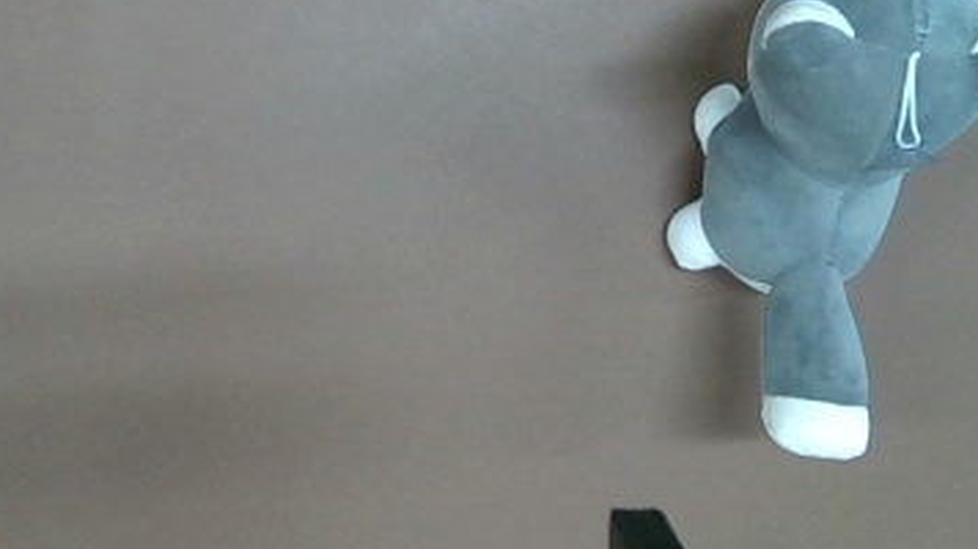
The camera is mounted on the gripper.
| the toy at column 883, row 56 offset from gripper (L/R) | Right 26 cm |
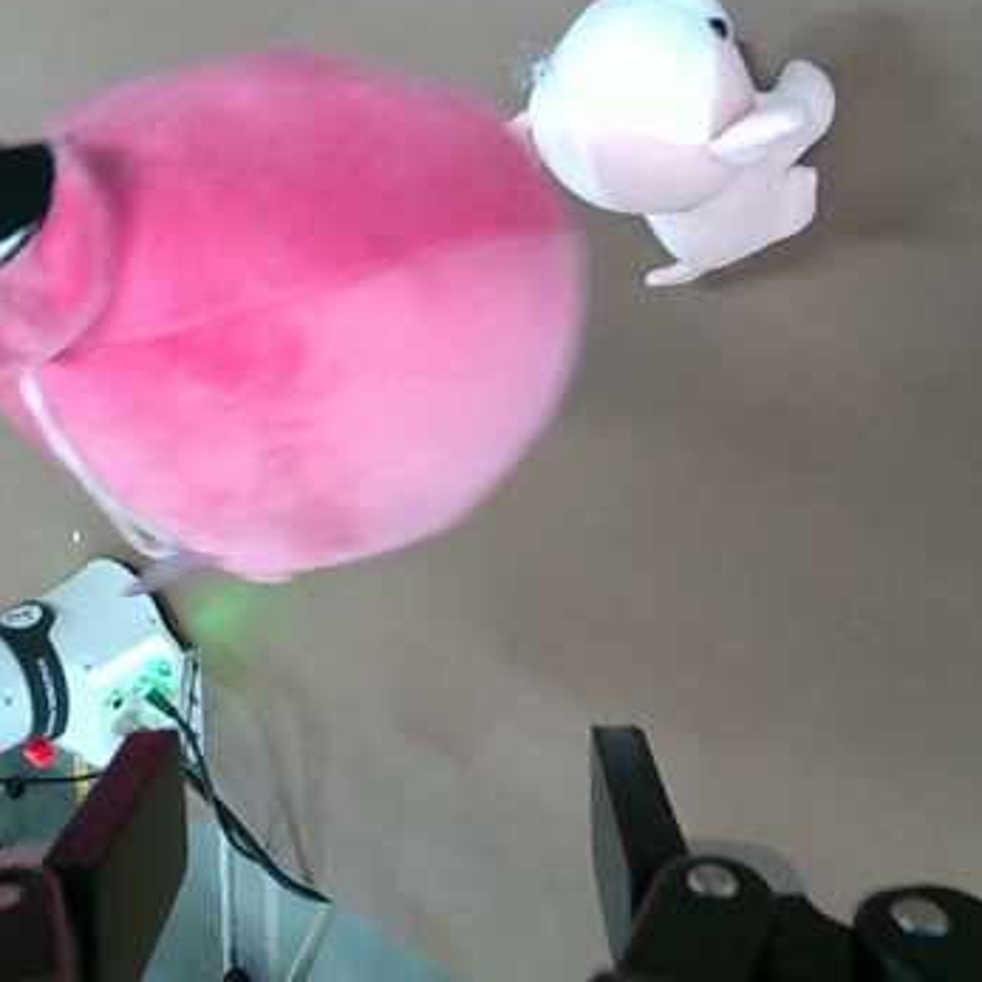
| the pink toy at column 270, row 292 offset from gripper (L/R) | Left 4 cm |
